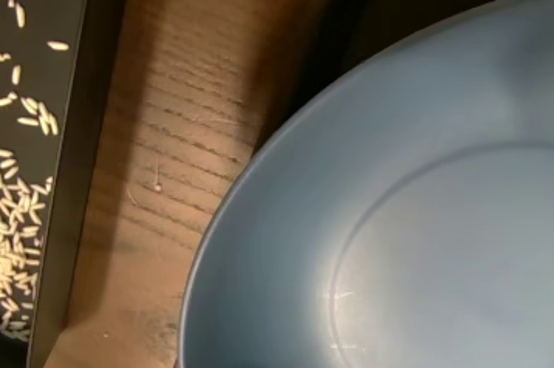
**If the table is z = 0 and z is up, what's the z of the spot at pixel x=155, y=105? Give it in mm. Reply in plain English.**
The spot at pixel x=155, y=105 is 0 mm above the table.

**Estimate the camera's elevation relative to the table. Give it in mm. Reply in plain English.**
The camera is 158 mm above the table.

